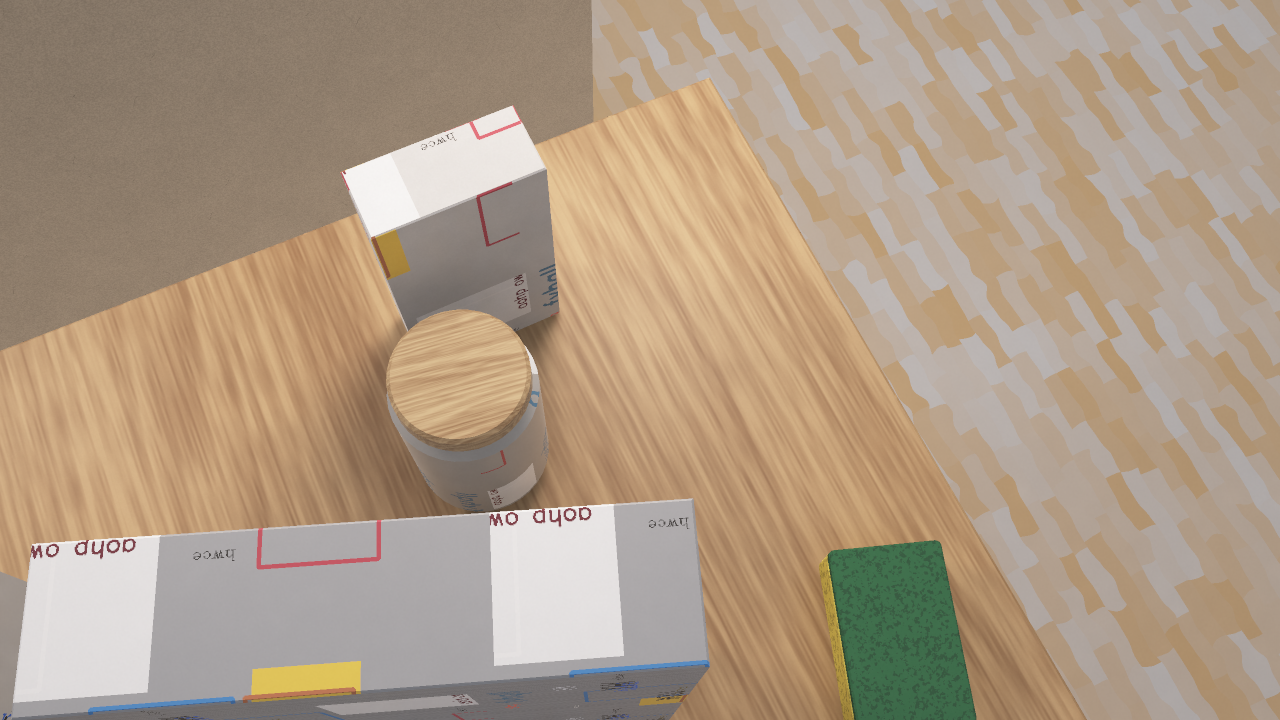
**Taking the box near <462, 223> as the reference, how far behind it is the spot at pixel <1250, 92> in depth? Tell me briefly.**
Estimated 96.0 centimeters.

**Taking the spot at pixel <527, 358> as the reference, how far behind it is the spot at pixel <665, 79> in depth? Tell me briefly.**
Estimated 93.8 centimeters.

**Taking the spot at pixel <406, 249> as the reference, how far behind it is the spot at pixel <1002, 179> in depth? Tell me briefly.**
Estimated 90.2 centimeters.

**How far apart, point to point, are the jar near <469, 409> and the box near <462, 223>? Answer in a sentence.**
They're about 8.8 centimeters apart.

**Give me the range from the camera to the jar near <469, 409>. Answer in a sentence.**
The depth is 51.9 centimeters.

**How far does the spot at pixel <459, 320> lie from the point of view of this shot? Tell me briefly.**
Roughly 53.5 centimeters.

**What distance is the spot at pixel <435, 473> from the camera at? Tell me briefly.**
Depth: 56.2 centimeters.

